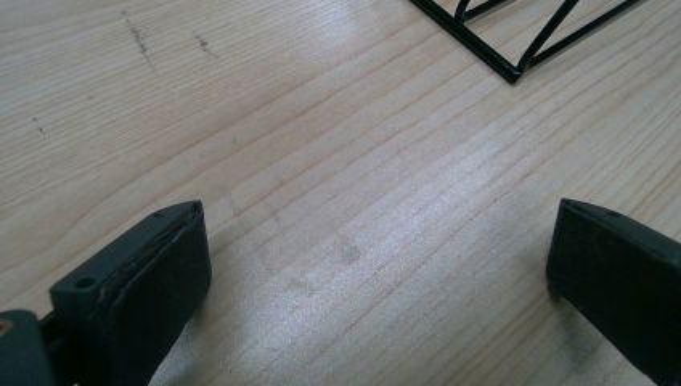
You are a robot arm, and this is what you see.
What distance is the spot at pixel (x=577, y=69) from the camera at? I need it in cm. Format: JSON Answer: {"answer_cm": 13.1}
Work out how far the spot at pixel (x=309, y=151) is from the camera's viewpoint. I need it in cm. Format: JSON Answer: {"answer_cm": 11.7}
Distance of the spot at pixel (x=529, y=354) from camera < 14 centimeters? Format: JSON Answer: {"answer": true}
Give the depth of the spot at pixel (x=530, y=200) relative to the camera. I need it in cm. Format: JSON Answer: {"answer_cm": 10.8}
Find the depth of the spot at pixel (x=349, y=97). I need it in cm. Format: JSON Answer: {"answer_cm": 12.7}
